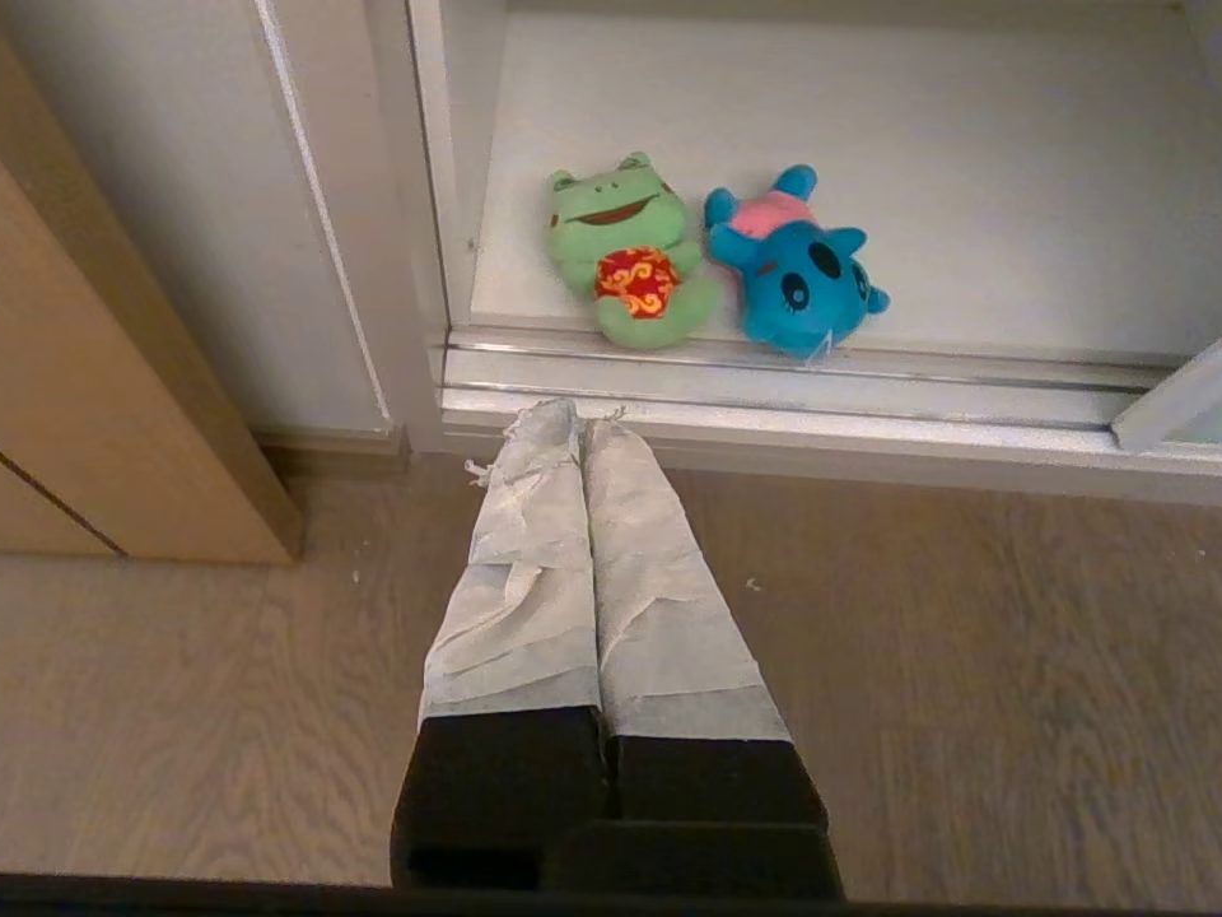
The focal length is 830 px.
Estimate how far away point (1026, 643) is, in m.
0.716
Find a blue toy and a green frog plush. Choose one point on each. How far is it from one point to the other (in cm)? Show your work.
Blue toy: pixel (812, 297), depth ≈ 67.9 cm
Green frog plush: pixel (625, 256), depth ≈ 71.7 cm
Difference across the image ≈ 15.4 cm
Depth difference = 71.7 − 67.9 = 3.8 cm
Distance = √(difference across the image² + depth difference²) = √(15.4² + 3.8²) = 15.9 cm
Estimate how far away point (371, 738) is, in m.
0.695
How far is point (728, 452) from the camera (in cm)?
77.1
